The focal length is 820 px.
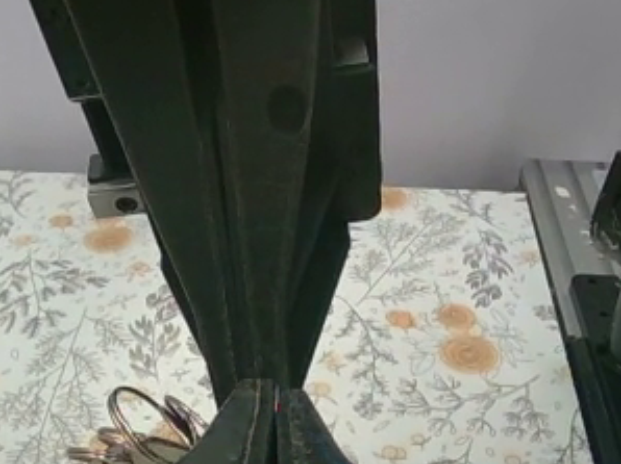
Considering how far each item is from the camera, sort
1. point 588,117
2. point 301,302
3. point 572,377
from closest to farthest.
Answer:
point 301,302
point 572,377
point 588,117

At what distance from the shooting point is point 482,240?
0.667 metres

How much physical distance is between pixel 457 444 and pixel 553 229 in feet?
0.880

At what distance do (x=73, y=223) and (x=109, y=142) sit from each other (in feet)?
1.648

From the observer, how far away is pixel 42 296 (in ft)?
1.949

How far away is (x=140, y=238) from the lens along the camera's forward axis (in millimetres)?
667

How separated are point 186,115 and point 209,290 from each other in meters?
0.035

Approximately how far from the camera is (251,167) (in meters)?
0.163

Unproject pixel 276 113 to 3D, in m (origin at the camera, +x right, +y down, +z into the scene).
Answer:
(-0.007, -0.023, 0.162)

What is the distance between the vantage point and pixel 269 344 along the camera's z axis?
0.541 ft

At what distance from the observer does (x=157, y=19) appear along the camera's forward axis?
0.510 feet

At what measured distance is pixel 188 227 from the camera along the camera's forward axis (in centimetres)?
16.5

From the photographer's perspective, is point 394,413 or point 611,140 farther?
point 611,140

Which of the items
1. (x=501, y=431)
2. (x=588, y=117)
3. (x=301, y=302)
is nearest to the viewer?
(x=301, y=302)

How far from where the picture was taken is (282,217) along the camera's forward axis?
0.537 feet

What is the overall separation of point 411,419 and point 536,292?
17.1 cm

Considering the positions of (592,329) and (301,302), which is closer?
(301,302)

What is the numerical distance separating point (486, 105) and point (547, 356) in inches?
11.39

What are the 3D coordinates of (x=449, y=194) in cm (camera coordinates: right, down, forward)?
(12.1, -3.2, 73.1)

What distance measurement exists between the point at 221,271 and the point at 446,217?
0.549 m

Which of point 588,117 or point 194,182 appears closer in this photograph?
point 194,182

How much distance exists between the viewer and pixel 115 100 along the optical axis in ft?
0.529

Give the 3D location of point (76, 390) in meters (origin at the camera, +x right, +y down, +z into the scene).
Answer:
(-0.149, 0.100, 0.506)
